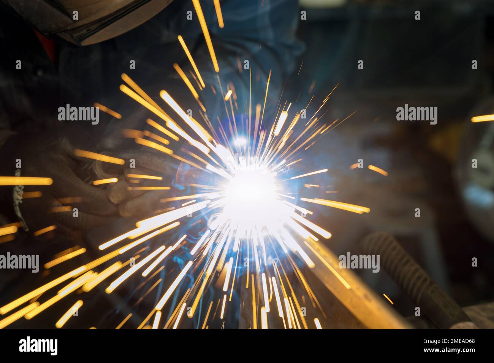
<question>How far is the work glove near (136, 185) from me, looking through this camera, in meters? No need to be exact.</question>
<answer>Approx. 0.61 m</answer>
<question>Confirm or deny: the work glove near (136, 185) is wider than 0.3 m.</question>
<answer>No</answer>
